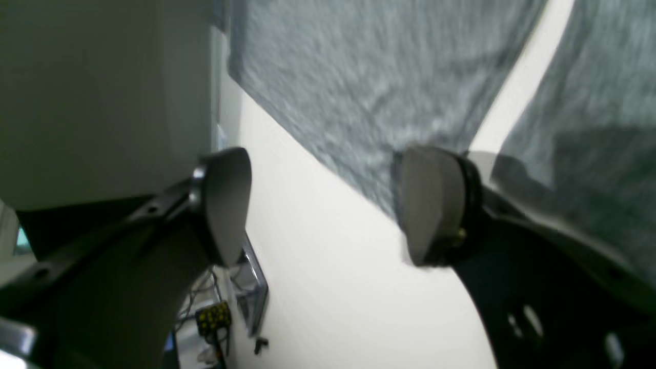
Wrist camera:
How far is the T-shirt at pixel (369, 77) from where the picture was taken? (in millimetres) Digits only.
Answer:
232
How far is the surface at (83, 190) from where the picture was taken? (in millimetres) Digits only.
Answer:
641
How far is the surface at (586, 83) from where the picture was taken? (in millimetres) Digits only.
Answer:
120
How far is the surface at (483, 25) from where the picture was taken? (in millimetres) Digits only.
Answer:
154
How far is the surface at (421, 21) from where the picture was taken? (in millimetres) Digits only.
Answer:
186
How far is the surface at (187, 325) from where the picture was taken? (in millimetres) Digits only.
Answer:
1038
